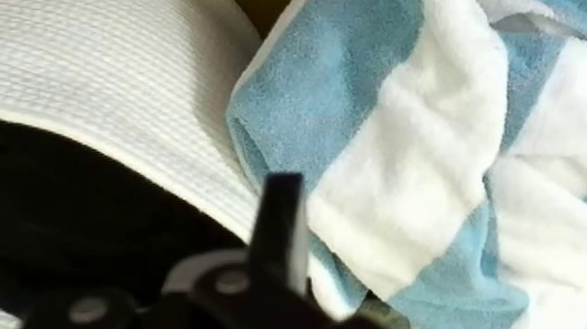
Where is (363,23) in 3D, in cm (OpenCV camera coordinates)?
(4.9, -9.9, 56.5)

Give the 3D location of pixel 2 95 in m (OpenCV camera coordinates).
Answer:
(-0.173, -0.042, 0.508)

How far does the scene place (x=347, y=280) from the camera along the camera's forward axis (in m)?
0.66

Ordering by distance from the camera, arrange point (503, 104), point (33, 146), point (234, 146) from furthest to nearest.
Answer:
1. point (33, 146)
2. point (234, 146)
3. point (503, 104)

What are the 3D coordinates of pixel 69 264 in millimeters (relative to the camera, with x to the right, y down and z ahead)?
(-206, 92, 790)

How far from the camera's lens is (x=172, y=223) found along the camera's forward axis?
75.3 centimetres

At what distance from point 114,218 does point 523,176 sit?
1.232 feet

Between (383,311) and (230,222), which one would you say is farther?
(383,311)

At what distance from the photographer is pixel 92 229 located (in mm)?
763

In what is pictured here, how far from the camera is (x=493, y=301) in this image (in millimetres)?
607

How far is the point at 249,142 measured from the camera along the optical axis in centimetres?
58.2

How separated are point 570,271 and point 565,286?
20 millimetres

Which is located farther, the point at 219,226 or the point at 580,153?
the point at 219,226

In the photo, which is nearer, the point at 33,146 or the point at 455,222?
the point at 455,222

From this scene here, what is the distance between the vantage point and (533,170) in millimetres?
570

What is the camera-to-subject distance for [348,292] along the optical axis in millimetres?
660

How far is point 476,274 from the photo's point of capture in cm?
57.6

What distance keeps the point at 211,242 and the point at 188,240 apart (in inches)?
0.83

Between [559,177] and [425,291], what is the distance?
0.13 meters

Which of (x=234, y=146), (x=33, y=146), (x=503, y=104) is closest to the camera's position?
(x=503, y=104)

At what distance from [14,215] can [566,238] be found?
0.47m

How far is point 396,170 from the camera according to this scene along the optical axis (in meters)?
0.55

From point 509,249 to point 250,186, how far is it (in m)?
0.20
